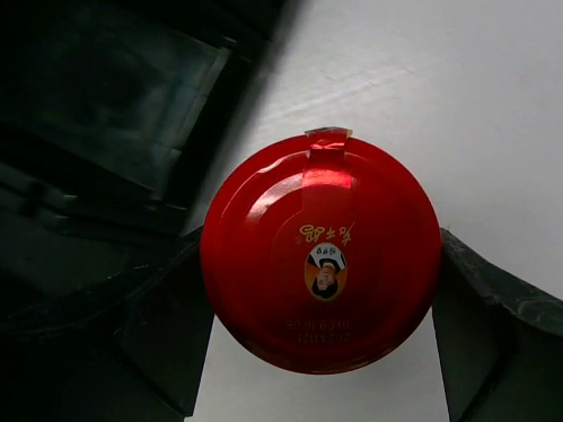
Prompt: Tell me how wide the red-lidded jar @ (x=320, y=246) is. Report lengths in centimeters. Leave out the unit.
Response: 6.4

